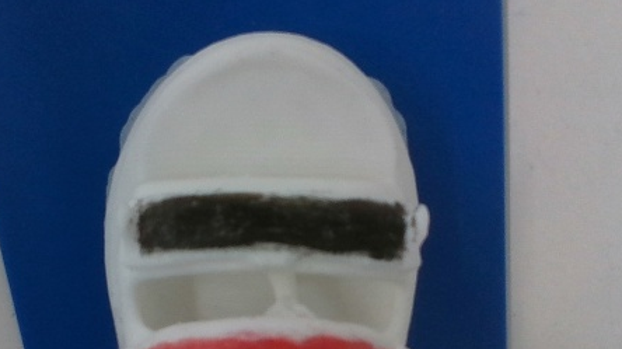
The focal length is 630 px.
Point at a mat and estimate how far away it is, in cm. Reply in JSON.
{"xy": [31, 161], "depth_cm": 13.0}
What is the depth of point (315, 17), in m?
0.13
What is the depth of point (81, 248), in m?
0.13
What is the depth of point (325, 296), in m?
0.11
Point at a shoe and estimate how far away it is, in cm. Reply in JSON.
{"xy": [265, 262], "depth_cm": 10.8}
